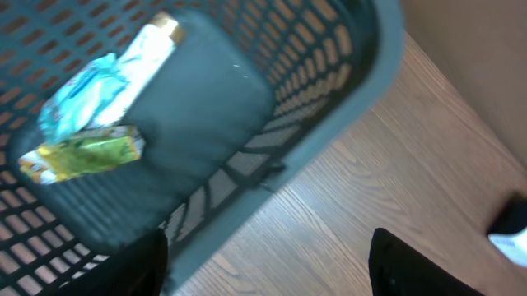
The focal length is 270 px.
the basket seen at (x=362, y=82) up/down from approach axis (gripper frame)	Up by 0.031m
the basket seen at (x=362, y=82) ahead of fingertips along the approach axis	0.120m
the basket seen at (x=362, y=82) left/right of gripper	Right
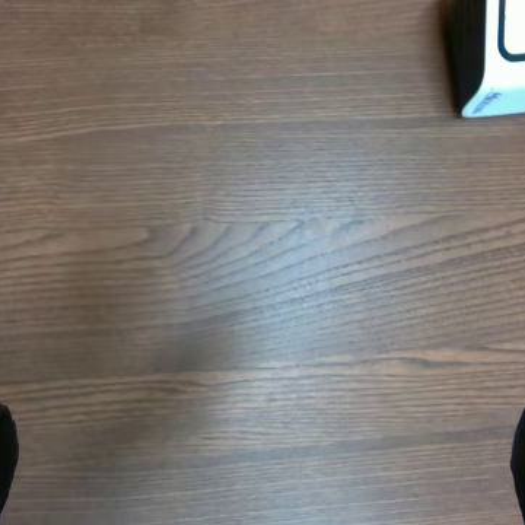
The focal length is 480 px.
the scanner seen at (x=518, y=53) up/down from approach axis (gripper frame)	Up by 0.058m
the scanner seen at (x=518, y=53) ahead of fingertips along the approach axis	0.343m
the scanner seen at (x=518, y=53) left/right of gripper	Right
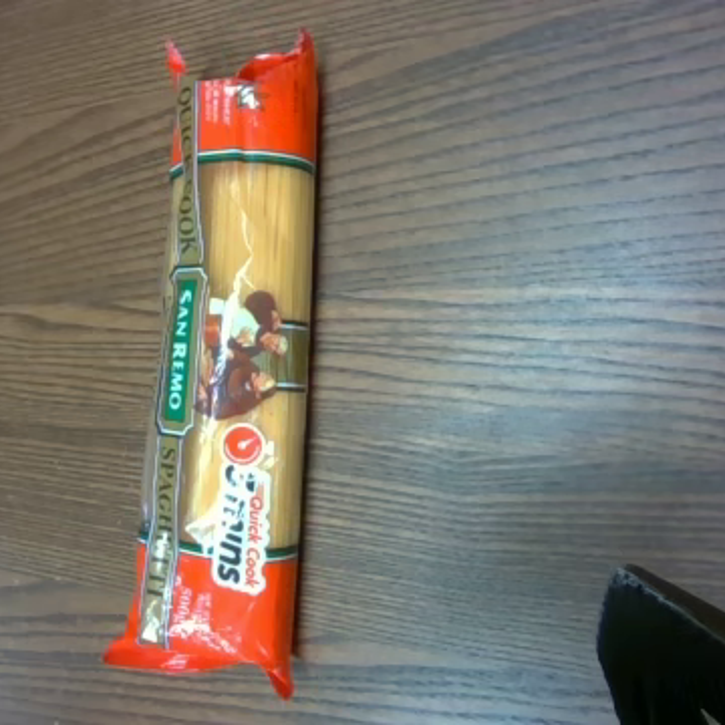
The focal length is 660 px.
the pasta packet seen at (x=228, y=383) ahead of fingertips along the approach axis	0.194m
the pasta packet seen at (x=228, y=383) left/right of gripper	Left
